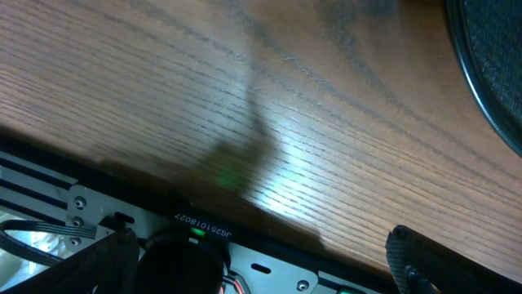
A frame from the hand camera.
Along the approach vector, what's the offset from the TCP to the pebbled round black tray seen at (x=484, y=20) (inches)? 3.9in
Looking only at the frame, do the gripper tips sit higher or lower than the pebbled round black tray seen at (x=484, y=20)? lower
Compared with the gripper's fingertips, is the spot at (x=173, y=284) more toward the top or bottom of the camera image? bottom
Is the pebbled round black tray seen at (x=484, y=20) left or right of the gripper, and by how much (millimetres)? right by 130mm
